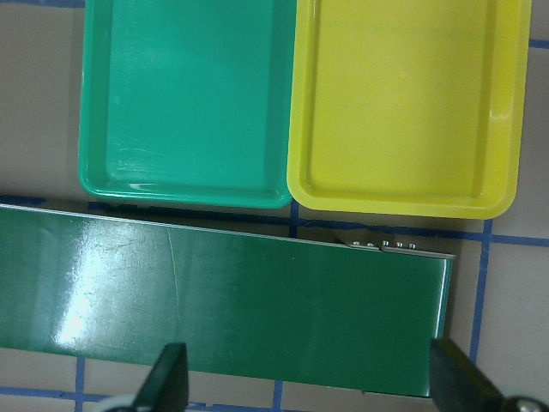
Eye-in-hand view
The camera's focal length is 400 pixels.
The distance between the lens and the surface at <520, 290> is 0.493 metres.
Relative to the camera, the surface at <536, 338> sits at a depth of 0.496 metres.
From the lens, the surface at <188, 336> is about 0.418 metres away.
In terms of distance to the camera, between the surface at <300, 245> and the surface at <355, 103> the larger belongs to the surface at <355, 103>.
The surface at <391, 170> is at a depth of 0.484 metres.
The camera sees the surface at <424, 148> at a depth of 0.483 metres.
